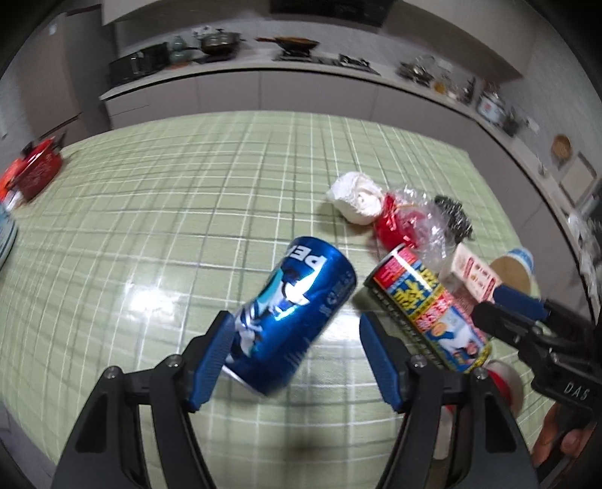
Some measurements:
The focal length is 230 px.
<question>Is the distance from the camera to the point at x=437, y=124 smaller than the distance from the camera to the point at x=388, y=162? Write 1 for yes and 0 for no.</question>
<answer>0</answer>
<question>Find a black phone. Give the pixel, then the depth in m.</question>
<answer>The camera can't see the black phone from here.</answer>
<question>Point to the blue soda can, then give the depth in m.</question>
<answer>x=290, y=316, 0.130 m</answer>
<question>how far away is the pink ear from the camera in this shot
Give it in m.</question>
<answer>I can't answer that: there isn't a pink ear in the photo.</answer>
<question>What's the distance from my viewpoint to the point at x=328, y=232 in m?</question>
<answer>0.244 m.</answer>
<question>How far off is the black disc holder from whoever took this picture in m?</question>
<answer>This image doesn't seem to have a black disc holder in it.</answer>
